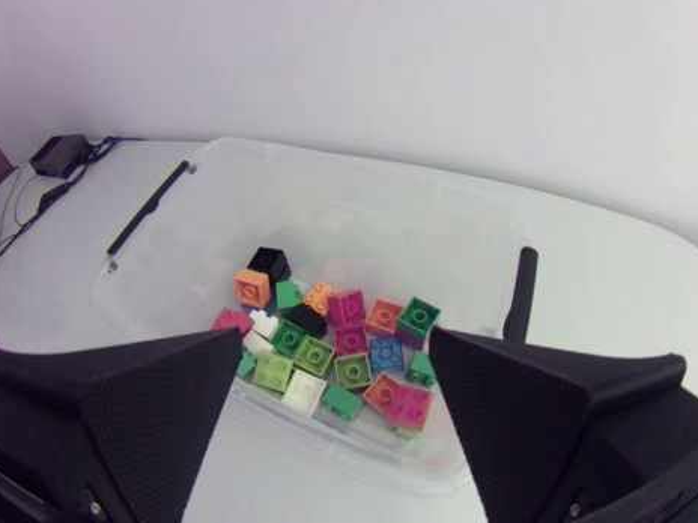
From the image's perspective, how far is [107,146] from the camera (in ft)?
2.143

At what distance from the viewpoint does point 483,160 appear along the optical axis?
46.1 centimetres

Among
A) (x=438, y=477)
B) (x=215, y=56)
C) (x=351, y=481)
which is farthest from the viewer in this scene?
(x=215, y=56)

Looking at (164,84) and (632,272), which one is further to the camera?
(164,84)

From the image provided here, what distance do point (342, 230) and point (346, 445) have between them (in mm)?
196

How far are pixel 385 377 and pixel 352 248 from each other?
0.410 ft

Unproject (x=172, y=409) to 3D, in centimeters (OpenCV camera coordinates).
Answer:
(-3.7, 3.2, 6.1)

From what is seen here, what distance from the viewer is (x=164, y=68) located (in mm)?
473

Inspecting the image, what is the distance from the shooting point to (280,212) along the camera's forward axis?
31.8 centimetres

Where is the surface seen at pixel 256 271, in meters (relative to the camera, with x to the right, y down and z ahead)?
(-0.099, 0.011, 0.357)

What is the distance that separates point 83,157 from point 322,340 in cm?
77.7

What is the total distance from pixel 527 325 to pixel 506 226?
0.272 feet

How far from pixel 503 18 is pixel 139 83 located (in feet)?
2.088

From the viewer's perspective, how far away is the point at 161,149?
610 millimetres

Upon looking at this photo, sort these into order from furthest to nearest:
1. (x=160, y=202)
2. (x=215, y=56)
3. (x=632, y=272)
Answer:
(x=215, y=56) > (x=632, y=272) > (x=160, y=202)

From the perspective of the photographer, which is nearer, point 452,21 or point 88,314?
point 452,21

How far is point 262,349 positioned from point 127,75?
0.608 meters

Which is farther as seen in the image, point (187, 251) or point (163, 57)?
point (163, 57)

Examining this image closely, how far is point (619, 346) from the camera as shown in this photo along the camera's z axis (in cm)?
30.5

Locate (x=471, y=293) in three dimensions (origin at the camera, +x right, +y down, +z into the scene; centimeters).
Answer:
(10.8, 2.9, 28.7)

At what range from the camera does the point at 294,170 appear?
273 mm

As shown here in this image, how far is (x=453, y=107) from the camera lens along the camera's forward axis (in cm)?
40.9

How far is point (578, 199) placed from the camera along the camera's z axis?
445 millimetres
